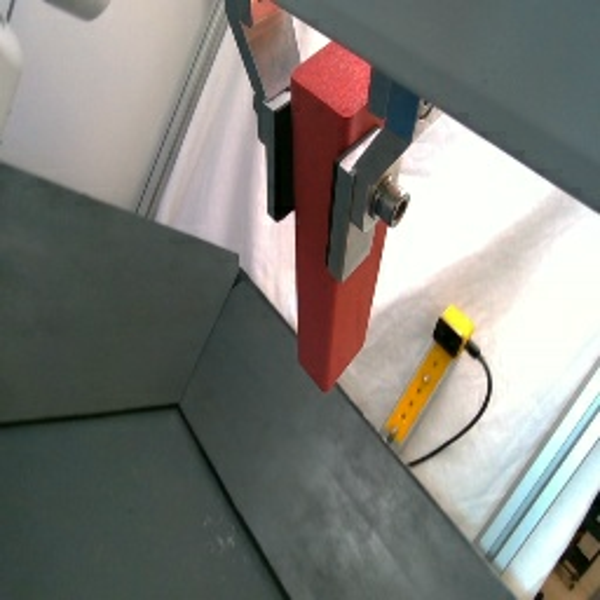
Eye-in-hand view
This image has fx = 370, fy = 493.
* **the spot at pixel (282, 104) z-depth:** 11.6cm
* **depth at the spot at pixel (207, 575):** 39.9cm
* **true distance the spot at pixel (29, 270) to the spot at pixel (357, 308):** 39.1cm
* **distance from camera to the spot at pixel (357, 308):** 17.7cm
